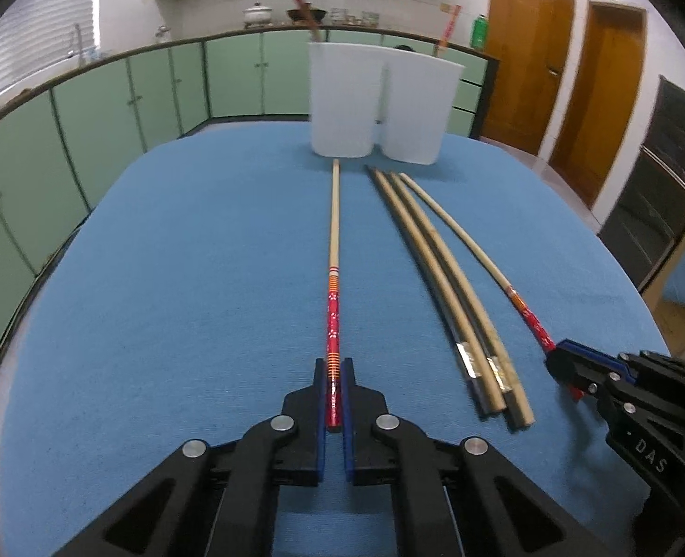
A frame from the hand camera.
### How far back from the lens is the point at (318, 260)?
0.172 m

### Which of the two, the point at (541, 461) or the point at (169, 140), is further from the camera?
the point at (169, 140)

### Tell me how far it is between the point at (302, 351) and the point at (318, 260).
0.062 m

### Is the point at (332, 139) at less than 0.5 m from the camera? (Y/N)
Y

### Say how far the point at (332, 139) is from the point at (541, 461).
0.302 m

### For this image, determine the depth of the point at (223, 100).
1.759 m

